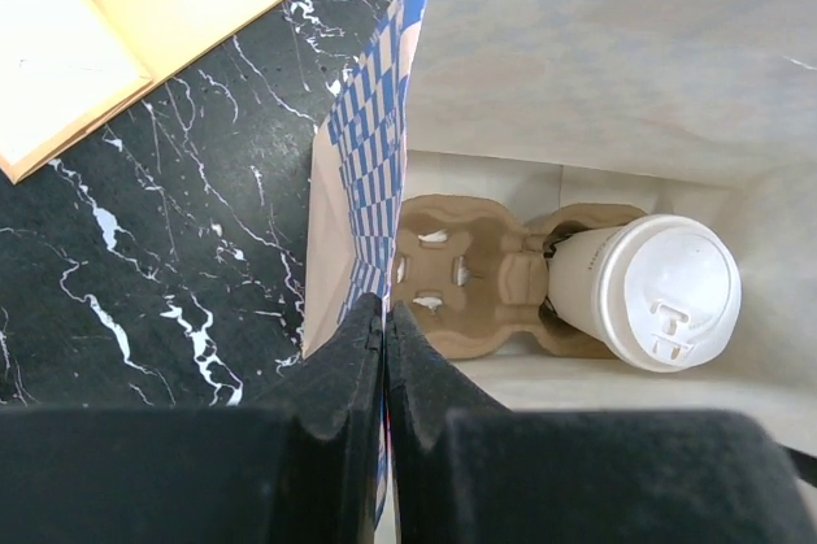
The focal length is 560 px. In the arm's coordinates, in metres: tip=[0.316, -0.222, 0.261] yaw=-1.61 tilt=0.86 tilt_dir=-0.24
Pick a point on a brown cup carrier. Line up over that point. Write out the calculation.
Brown cup carrier: pixel (472, 255)
Going straight down, the gripper lands at: (309, 251)
Error right in the image: about 0.113 m
Error up in the image: about -0.004 m
Image right, in the arm's axes = (cos(yaw), sin(yaw)) = (cos(-1.61), sin(-1.61)) = (-0.039, -0.999)
Image up, in the arm's axes = (-sin(yaw), cos(yaw)) = (0.999, -0.039)
Move = error right * image right + error up * image up = 0.113 * (-0.039, -0.999) + (-0.004) * (0.999, -0.039) = (-0.008, -0.113) m
Goal = tip + move = (0.316, -0.222) + (-0.008, -0.113) = (0.308, -0.335) m
Distance to move = sqrt((-0.008)^2 + (-0.113)^2) = 0.113 m
Lined up before the move (within 0.02 m)? 0.113 >= 0.02, so no
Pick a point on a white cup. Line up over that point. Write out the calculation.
White cup: pixel (643, 290)
Going straight down, the gripper lands at: (309, 251)
Error right in the image: about 0.168 m
Error up in the image: about -0.016 m
Image right, in the arm's axes = (cos(yaw), sin(yaw)) = (cos(-1.61), sin(-1.61)) = (-0.039, -0.999)
Image up, in the arm's axes = (-sin(yaw), cos(yaw)) = (0.999, -0.039)
Move = error right * image right + error up * image up = 0.168 * (-0.039, -0.999) + (-0.016) * (0.999, -0.039) = (-0.023, -0.167) m
Goal = tip + move = (0.316, -0.222) + (-0.023, -0.167) = (0.293, -0.389) m
Distance to move = sqrt((-0.023)^2 + (-0.167)^2) = 0.169 m
Lined up before the move (within 0.02 m)? 0.169 >= 0.02, so no
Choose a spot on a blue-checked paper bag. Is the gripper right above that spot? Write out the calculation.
Blue-checked paper bag: pixel (617, 73)
Going straight down, the gripper lands at: (309, 251)
Error right in the image: about 0.105 m
Error up in the image: about 0.080 m
Image right, in the arm's axes = (cos(yaw), sin(yaw)) = (cos(-1.61), sin(-1.61)) = (-0.039, -0.999)
Image up, in the arm's axes = (-sin(yaw), cos(yaw)) = (0.999, -0.039)
Move = error right * image right + error up * image up = 0.105 * (-0.039, -0.999) + 0.080 * (0.999, -0.039) = (0.076, -0.108) m
Goal = tip + move = (0.316, -0.222) + (0.076, -0.108) = (0.392, -0.330) m
Distance to move = sqrt(0.076^2 + (-0.108)^2) = 0.132 m
Lined up (within 0.02 m)? 0.132 >= 0.02, so no
